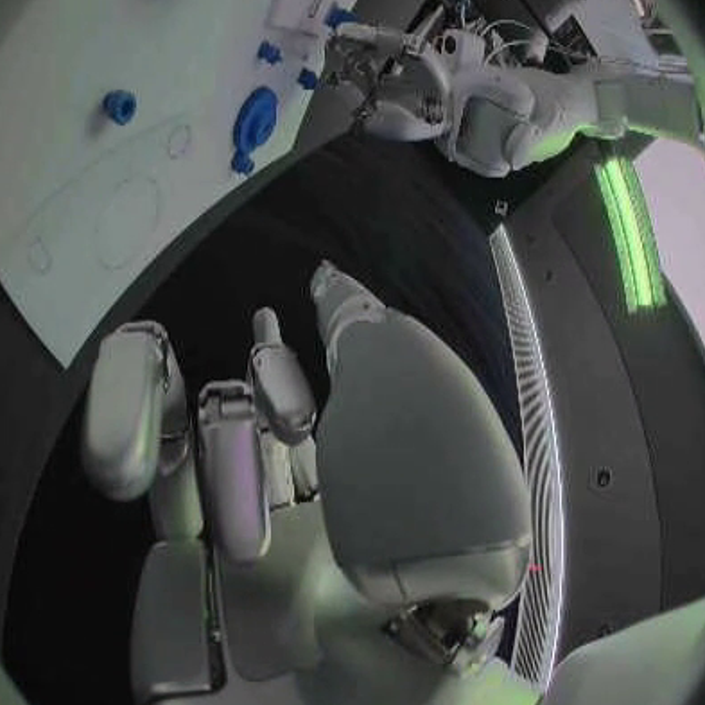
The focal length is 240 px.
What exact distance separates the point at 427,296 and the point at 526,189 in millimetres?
2415

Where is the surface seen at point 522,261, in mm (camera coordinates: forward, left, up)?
(2089, -1763, 756)

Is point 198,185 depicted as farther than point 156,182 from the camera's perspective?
Yes

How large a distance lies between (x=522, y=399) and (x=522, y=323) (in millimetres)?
633

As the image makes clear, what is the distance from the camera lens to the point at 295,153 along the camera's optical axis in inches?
15.18

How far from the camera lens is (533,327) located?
5.476 feet

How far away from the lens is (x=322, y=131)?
0.44 m

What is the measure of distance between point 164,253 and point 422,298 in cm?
106.1

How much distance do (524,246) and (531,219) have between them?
0.32 meters

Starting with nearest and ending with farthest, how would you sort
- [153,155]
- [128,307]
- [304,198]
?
1. [153,155]
2. [128,307]
3. [304,198]

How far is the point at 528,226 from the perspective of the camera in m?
2.15

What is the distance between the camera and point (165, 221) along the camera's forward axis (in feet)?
0.55

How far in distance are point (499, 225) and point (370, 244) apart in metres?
2.55

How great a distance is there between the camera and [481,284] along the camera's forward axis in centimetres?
180.4

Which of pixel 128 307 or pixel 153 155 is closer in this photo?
pixel 153 155

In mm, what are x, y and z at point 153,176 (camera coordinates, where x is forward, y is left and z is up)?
(124, 146, 107)

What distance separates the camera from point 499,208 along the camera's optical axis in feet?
8.08

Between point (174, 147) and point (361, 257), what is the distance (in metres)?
0.83

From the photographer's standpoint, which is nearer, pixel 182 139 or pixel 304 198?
pixel 182 139

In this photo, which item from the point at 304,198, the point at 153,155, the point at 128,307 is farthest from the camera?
the point at 304,198

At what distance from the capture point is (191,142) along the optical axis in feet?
0.46

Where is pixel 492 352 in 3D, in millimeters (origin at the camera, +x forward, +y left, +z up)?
(1450, -924, 4)

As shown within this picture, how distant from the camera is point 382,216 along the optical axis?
3.811ft
